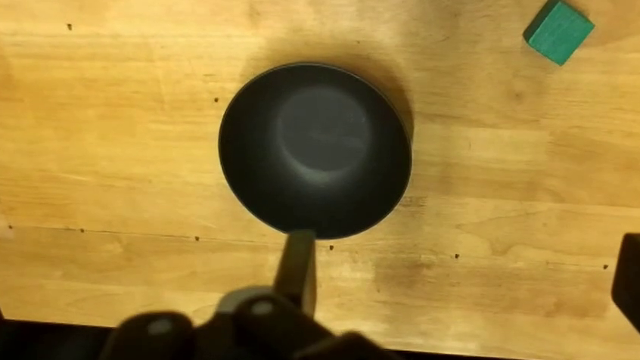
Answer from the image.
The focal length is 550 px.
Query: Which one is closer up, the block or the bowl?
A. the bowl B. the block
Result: B
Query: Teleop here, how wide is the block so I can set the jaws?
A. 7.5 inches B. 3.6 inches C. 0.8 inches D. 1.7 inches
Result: D
